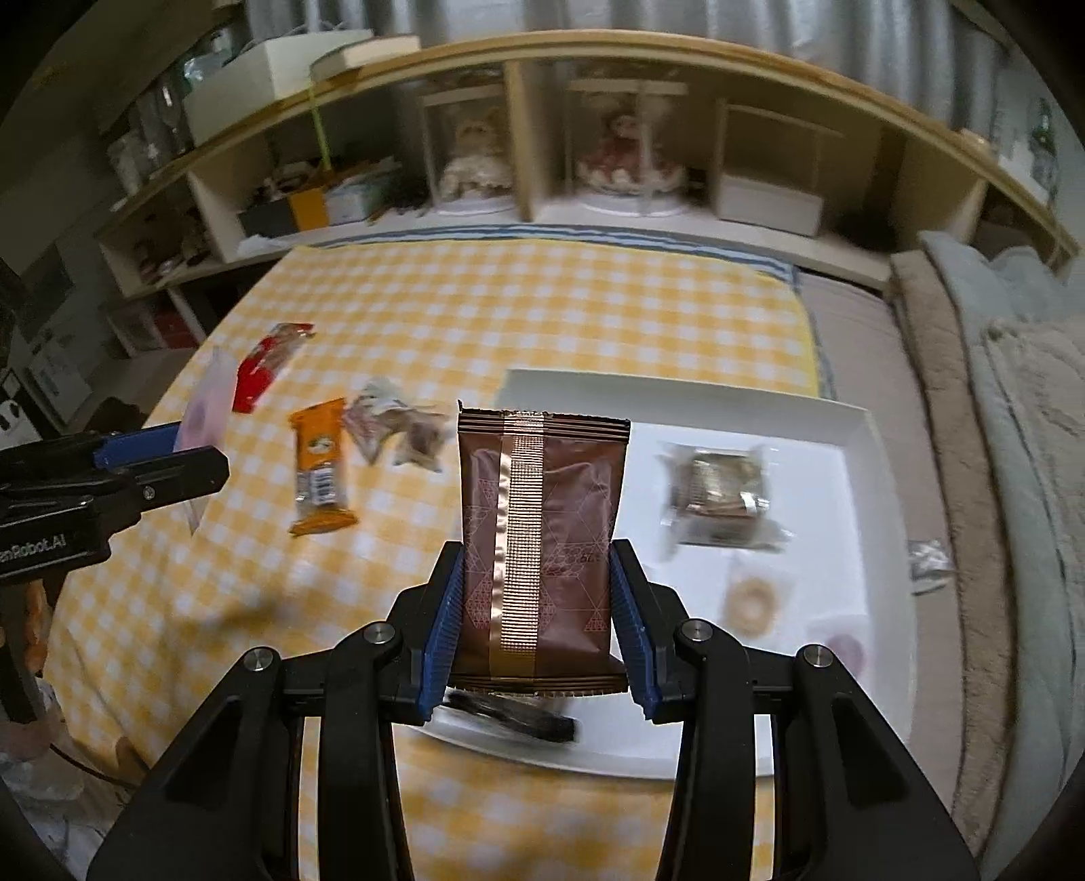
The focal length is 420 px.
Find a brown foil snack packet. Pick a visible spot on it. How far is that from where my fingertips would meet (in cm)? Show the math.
Where the fingertips would meet: pixel (535, 559), depth ≈ 12.9 cm
Brown foil snack packet: pixel (540, 535), depth ≈ 10.5 cm
Forward = object depth - fingertip depth = 10.5 - 12.9 = -2.4 cm
Right of the fingertips ≈ 0.1 cm
Down from the fingertips ≈ -1.3 cm
Straight-line distance = sqrt(forward^2 + right^2 + down^2) = sqrt((-2.4)^2 + 0.1^2 + (-1.3)^2) = 2.7 cm
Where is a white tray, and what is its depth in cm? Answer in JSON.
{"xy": [860, 434], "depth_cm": 26.6}
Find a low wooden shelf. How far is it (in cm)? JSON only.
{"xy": [522, 135], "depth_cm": 42.4}
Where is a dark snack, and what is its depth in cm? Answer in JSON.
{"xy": [515, 718], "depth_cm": 20.3}
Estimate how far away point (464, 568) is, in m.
0.103
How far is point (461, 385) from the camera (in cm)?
36.7
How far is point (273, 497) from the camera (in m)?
0.316
